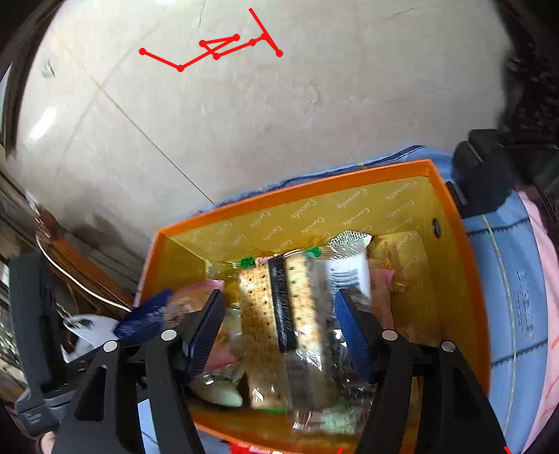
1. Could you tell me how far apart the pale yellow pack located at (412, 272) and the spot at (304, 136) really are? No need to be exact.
21 centimeters
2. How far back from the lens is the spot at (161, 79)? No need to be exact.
17 centimeters
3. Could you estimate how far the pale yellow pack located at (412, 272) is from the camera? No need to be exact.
21 centimeters
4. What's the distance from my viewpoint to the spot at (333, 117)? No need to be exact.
23 centimeters
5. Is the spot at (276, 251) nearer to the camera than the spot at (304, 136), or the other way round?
the spot at (304, 136)
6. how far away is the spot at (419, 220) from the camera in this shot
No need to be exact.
22 centimeters
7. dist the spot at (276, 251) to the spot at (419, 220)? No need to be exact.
20 centimeters
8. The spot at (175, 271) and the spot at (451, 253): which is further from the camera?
the spot at (175, 271)
